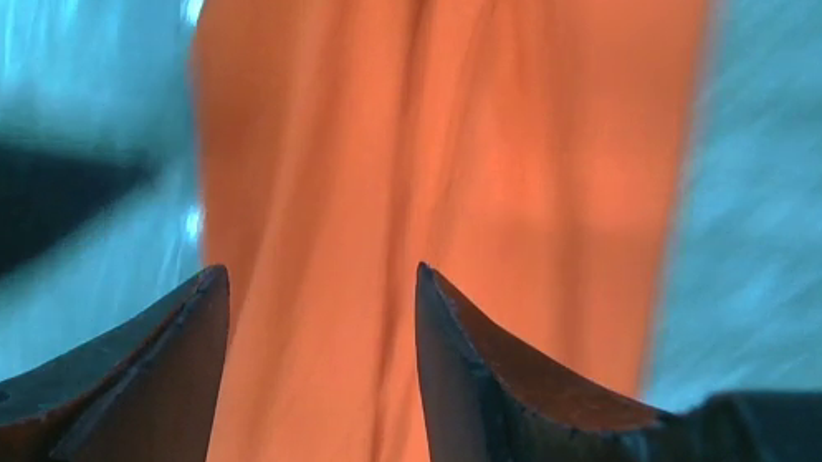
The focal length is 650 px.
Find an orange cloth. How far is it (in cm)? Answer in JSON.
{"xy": [455, 15], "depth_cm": 26.0}
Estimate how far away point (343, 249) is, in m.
0.289
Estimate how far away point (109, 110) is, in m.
0.333
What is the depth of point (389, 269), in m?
0.285
